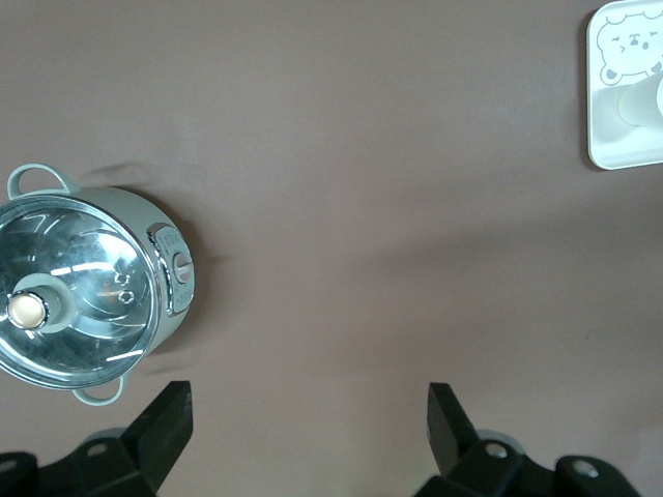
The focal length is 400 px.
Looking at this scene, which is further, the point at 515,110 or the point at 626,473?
the point at 626,473

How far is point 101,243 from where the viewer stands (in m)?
0.518

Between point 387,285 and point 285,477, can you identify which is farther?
point 285,477

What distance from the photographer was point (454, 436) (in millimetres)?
115

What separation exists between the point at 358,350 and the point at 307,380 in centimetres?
9.7

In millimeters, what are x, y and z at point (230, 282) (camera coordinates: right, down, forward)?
(-159, 44, 613)

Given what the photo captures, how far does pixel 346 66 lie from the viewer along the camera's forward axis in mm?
557

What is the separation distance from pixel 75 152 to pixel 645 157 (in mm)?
826

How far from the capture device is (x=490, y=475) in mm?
98

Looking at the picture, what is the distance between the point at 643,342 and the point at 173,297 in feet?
2.344

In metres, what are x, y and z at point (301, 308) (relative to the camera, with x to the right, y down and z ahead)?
(-0.051, 0.085, 0.621)

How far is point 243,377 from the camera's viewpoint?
25.26 inches

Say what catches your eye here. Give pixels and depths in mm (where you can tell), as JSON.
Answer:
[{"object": "tray", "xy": [623, 135], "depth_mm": 571}, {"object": "glass lid", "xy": [83, 300]}]

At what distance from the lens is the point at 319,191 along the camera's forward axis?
23.16 inches

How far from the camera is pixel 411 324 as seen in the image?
0.627 meters

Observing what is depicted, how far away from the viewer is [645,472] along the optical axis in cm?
67.8

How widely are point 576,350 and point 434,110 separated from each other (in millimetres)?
440
